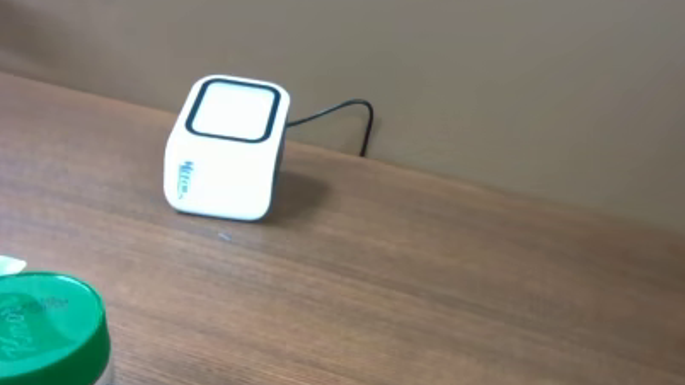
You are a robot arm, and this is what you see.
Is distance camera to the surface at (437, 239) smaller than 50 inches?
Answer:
Yes
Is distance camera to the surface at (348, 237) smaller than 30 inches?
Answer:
Yes
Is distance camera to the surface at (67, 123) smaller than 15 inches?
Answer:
No
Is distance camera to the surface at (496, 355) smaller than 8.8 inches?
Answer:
No
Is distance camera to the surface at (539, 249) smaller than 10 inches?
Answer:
No
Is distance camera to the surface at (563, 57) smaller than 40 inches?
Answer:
Yes
